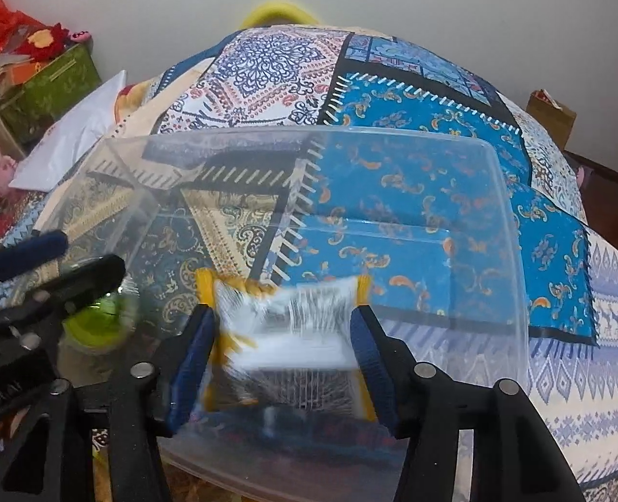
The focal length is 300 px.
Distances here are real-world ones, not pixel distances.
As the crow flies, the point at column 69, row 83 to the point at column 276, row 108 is 142 cm.
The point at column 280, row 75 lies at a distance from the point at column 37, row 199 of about 67 cm.
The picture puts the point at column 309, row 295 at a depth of 11 cm.
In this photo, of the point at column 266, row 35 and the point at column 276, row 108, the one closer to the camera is the point at column 276, row 108.
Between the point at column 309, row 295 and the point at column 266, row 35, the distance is 38 cm.
